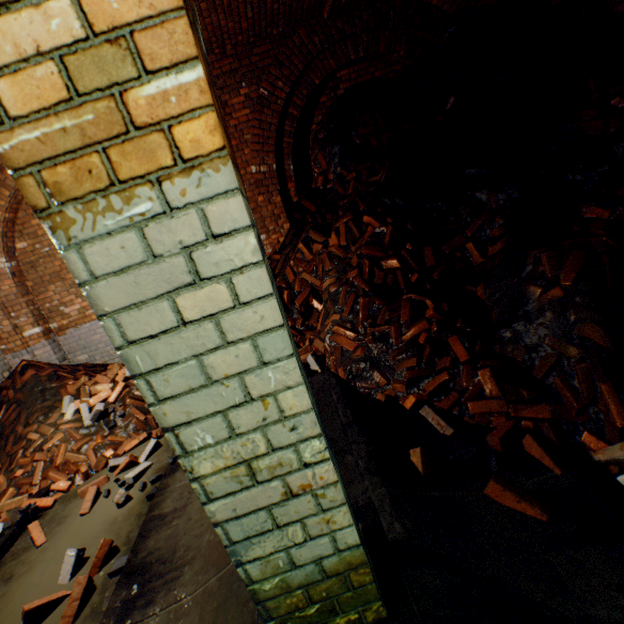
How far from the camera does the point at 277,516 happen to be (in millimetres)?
1107

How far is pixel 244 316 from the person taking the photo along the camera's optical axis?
93cm

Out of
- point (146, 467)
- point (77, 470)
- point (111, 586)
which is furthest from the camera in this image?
point (77, 470)

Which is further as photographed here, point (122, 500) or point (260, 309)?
point (122, 500)

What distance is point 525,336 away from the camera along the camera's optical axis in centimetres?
285

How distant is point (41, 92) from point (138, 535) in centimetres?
335

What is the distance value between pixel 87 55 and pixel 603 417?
319cm

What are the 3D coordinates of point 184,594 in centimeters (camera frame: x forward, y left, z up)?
(218, 82, -182)

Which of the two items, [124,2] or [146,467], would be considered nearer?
[124,2]

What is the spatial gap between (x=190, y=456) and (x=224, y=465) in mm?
105

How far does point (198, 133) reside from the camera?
793 mm

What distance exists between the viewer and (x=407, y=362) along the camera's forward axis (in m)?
3.28

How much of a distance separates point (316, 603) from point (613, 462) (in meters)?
2.24

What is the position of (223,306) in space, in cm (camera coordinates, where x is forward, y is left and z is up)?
(91, 24, 2)

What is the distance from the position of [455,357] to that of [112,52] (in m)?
3.09

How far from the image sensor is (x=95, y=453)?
4.48 metres

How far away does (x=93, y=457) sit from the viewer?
4.44 meters

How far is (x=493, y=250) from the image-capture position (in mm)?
3793

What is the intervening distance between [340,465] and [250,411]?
167 cm

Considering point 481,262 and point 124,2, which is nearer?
point 124,2

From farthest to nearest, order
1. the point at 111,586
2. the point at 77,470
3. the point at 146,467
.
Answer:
the point at 77,470, the point at 146,467, the point at 111,586

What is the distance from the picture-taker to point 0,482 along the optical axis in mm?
4206

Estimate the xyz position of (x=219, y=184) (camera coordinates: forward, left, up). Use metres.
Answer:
(0.83, 0.23, 0.31)
